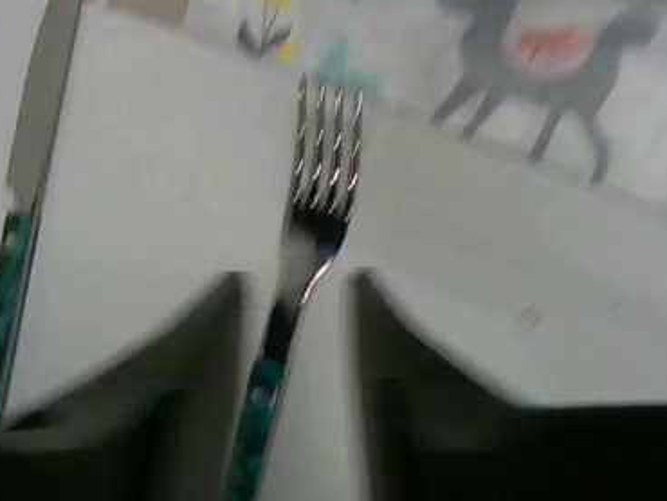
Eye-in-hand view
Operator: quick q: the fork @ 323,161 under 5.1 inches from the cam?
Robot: No.
